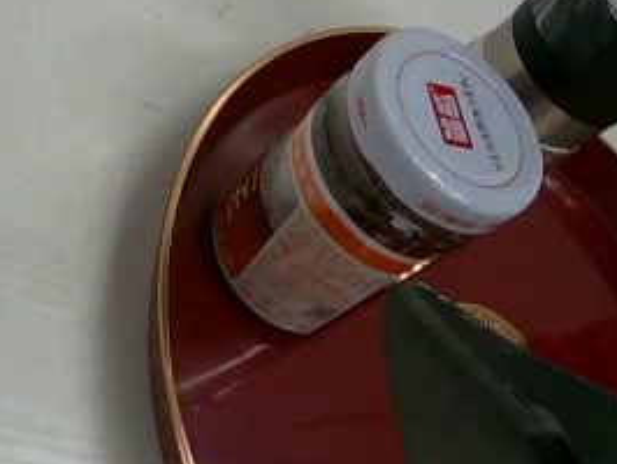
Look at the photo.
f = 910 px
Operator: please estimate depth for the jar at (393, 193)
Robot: about 9.6 inches
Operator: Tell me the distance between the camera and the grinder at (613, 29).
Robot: about 10.3 inches
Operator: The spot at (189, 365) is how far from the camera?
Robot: about 11.1 inches
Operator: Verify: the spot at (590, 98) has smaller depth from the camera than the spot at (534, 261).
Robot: yes
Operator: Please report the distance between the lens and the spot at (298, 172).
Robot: about 10.4 inches
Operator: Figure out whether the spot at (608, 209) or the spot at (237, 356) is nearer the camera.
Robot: the spot at (237, 356)
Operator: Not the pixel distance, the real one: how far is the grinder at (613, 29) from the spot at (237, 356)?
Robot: about 5.9 inches
